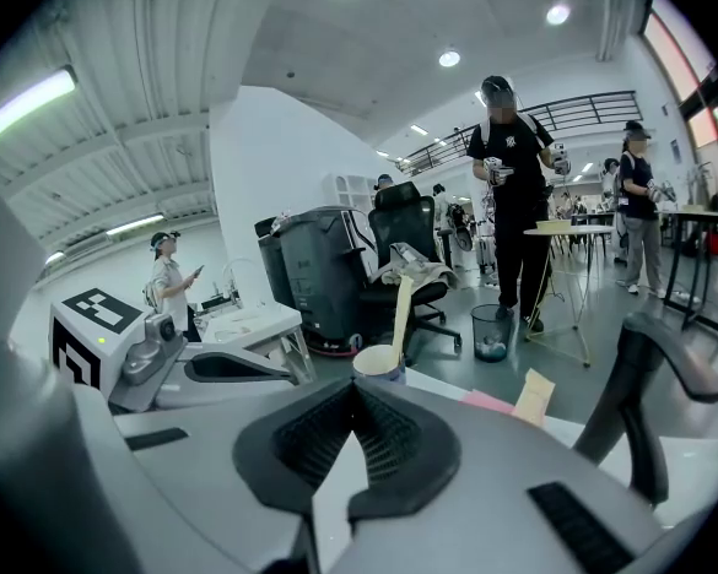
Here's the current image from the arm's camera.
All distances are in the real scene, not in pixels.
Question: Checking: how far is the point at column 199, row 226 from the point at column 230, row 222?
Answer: 350.9 centimeters

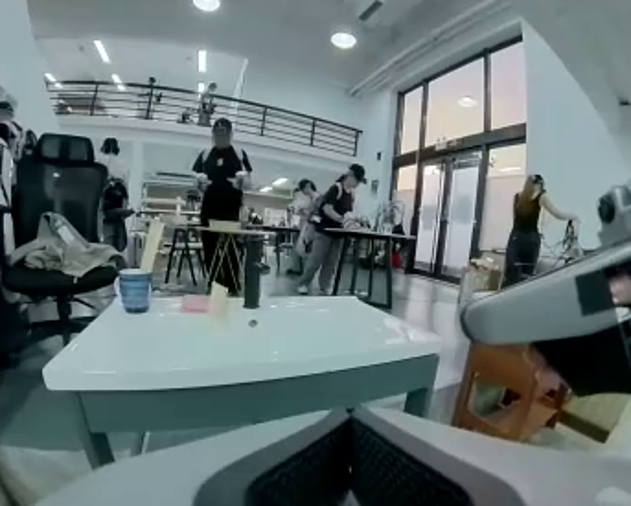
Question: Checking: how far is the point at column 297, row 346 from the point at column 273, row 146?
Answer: 640.5 centimeters

